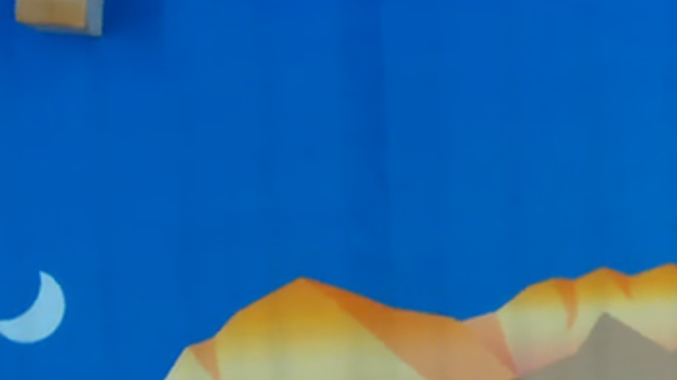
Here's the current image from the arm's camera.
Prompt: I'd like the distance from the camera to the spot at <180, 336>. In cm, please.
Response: Around 43.3 cm.

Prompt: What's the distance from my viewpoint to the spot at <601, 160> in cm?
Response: Around 43.2 cm.

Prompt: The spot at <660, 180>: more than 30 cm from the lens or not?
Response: Yes.

